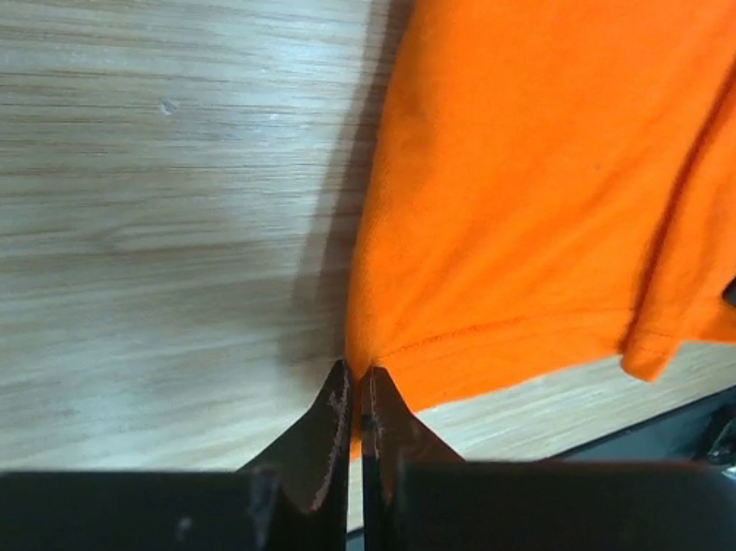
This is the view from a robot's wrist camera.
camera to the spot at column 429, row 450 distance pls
approx. 88 millimetres
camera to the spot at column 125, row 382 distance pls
approx. 129 millimetres
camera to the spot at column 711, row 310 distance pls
approx. 242 millimetres
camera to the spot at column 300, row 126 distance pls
approx. 118 millimetres
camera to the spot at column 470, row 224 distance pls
approx. 152 millimetres
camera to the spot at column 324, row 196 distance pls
approx. 130 millimetres
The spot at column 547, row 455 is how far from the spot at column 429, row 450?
approx. 198 millimetres
